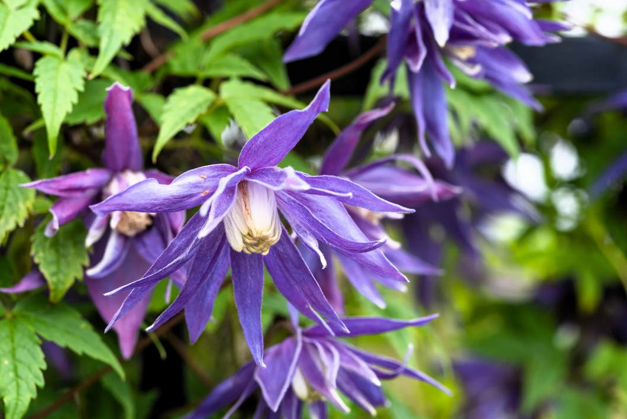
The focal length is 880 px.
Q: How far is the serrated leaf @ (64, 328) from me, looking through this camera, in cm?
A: 25.0 cm
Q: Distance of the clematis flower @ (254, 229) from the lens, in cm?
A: 21.2 cm
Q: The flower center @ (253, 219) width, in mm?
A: 14 mm
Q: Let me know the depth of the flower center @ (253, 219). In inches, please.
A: 8.3 in
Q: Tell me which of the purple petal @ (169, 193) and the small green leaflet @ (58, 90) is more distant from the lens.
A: The small green leaflet
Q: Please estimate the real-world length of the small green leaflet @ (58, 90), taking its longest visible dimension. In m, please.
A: 0.029 m
